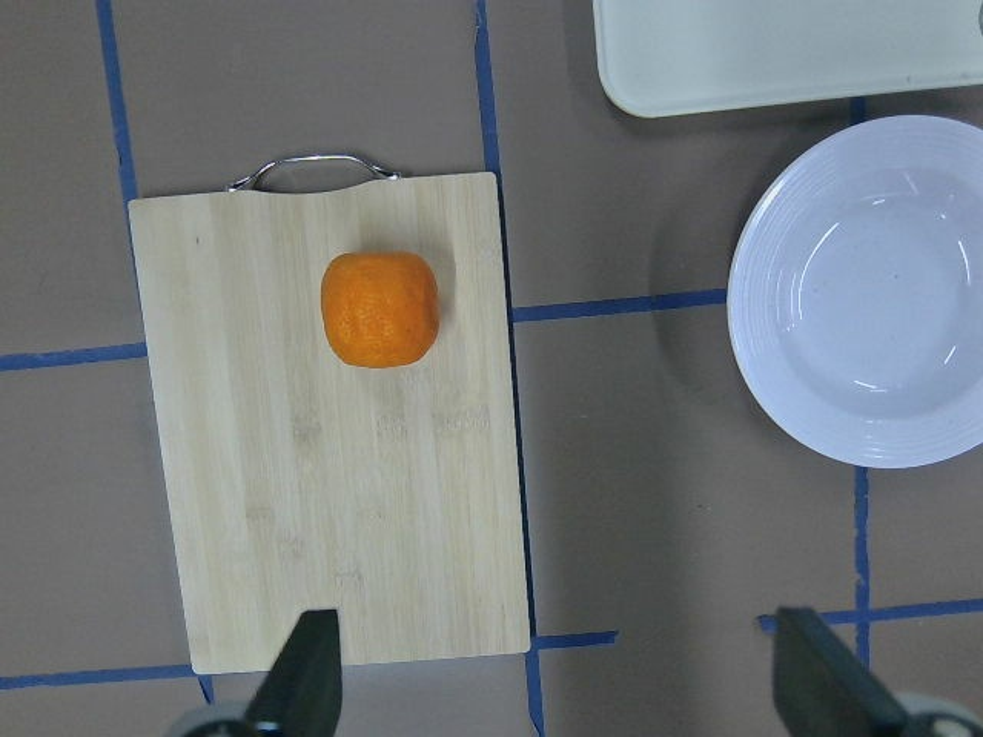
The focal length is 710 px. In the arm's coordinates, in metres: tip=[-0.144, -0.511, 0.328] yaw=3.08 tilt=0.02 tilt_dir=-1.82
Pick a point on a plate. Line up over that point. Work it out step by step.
Plate: at (854, 290)
Where the gripper would land: (515, 412)
Error right in the picture: about 0.227 m
Error up in the picture: about 0.078 m
Picture right, in the arm's axes = (cos(yaw), sin(yaw)) = (cos(3.08), sin(3.08)) = (-0.998, 0.062)
Picture up, in the arm's axes = (-sin(yaw), cos(yaw)) = (-0.062, -0.998)
Move = error right * picture right + error up * picture up = 0.227 * (-0.998, 0.062) + 0.078 * (-0.062, -0.998) = (-0.231, -0.064) m
Goal = tip + move = (-0.144, -0.511) + (-0.231, -0.064) = (-0.375, -0.575) m
Distance to move = sqrt((-0.231)^2 + (-0.064)^2) = 0.240 m
Lined up before moving (within 0.02 m)? 0.240 >= 0.02, so no
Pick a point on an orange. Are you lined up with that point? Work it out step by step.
Orange: at (380, 307)
Where the gripper would land: (515, 412)
Error right in the picture: about -0.078 m
Error up in the picture: about 0.072 m
Picture right, in the arm's axes = (cos(yaw), sin(yaw)) = (cos(3.08), sin(3.08)) = (-0.998, 0.062)
Picture up, in the arm's axes = (-sin(yaw), cos(yaw)) = (-0.062, -0.998)
Move = error right * picture right + error up * picture up = -0.078 * (-0.998, 0.062) + 0.072 * (-0.062, -0.998) = (0.073, -0.077) m
Goal = tip + move = (-0.144, -0.511) + (0.073, -0.077) = (-0.071, -0.588) m
Distance to move = sqrt(0.073^2 + (-0.077)^2) = 0.106 m
Lined up (within 0.02 m)? 0.106 >= 0.02, so no
